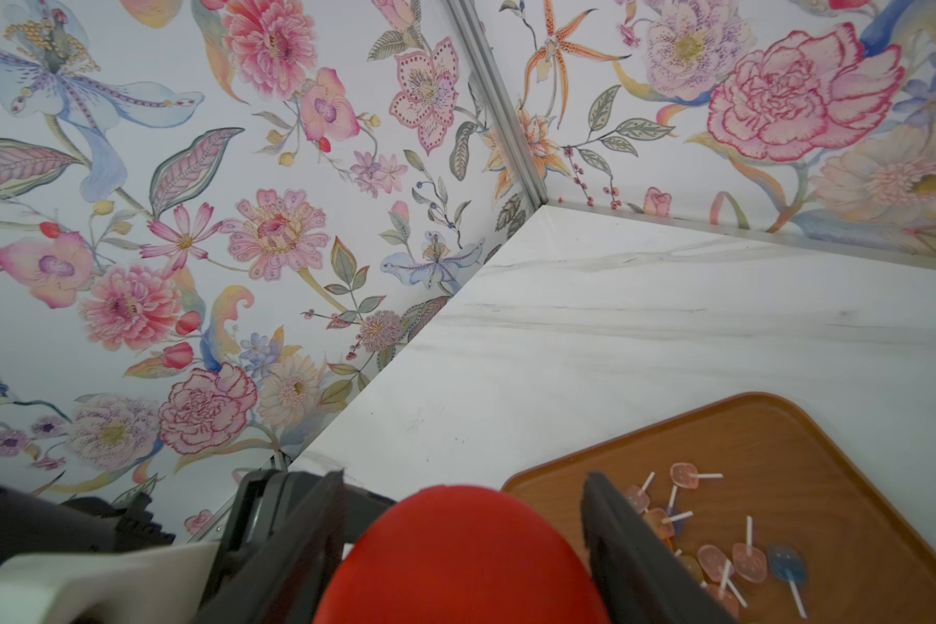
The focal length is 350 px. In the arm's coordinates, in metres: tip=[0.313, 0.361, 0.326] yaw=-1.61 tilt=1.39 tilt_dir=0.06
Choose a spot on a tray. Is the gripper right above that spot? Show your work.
Tray: at (880, 579)
Going straight down, the gripper lands at: (466, 499)
Gap right in the image ≈ 0.161 m
Gap up in the image ≈ 0.038 m, after correcting for the viewing angle (in raw pixels, the point is below the landing spot)
Image right, in the arm's axes = (cos(yaw), sin(yaw)) = (cos(-1.61), sin(-1.61)) = (-0.039, -0.999)
Image up, in the arm's axes = (-sin(yaw), cos(yaw)) = (0.999, -0.039)
Move = gap right × image right + gap up × image up = 0.161 × (-0.039, -0.999) + 0.038 × (0.999, -0.039) = (0.032, -0.162) m
Target = tip + move = (0.313, 0.361) + (0.032, -0.162) = (0.345, 0.199) m
Distance to move = √(0.032² + (-0.162)²) = 0.165 m
Lined up (within 0.02 m)? 0.165 ≥ 0.02, so no
